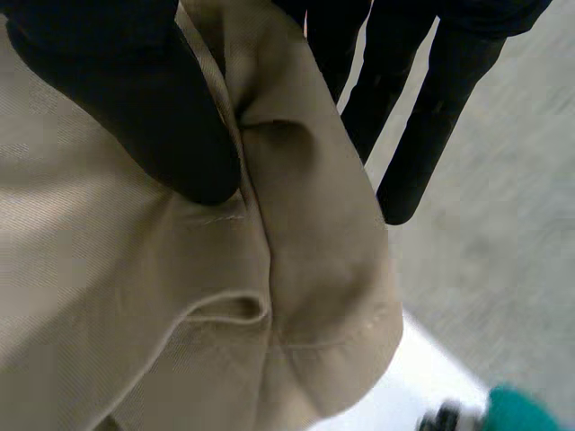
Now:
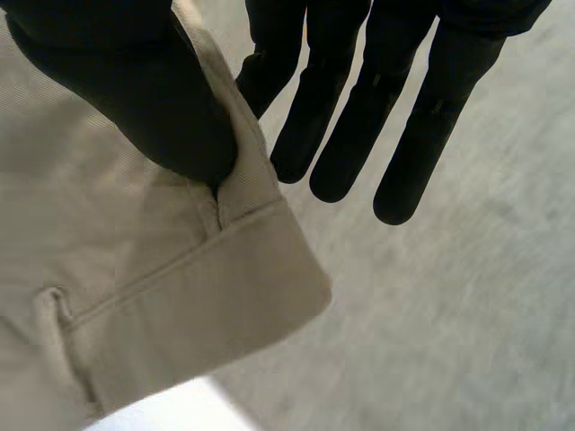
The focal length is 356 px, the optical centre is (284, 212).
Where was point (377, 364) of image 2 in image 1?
[460, 165]
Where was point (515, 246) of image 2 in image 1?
out of view
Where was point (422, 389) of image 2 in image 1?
[512, 190]
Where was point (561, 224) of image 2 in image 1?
out of view
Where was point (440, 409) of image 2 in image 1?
[531, 211]
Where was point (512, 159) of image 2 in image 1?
out of view
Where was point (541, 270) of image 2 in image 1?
out of view
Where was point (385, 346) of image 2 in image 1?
[473, 145]
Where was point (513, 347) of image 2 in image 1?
out of view
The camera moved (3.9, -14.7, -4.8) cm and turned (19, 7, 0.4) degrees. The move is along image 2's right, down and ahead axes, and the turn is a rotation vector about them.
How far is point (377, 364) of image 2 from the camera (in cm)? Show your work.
In image 1: (460, 165)
Lens distortion: small
Without the rotation = (460, 165) rotated by (-19, -7, -0.4) degrees = (410, 283)
Disparity in y = 283 - 364 = -81 px
Pixels from centre = 283 - 212 = 71 px
Depth = (focal length · move down - pixels from centre · move ahead) / disparity = (356 · (-14.7) - 71 · (-4.8)) / (-81) = (-5233.2 - (-340.8)) / (-81) = -4892.4 / (-81) = 60.4 cm
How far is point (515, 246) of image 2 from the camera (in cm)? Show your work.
In image 1: out of view, so can't triangulate
Estimated depth ≈ 55.6 cm
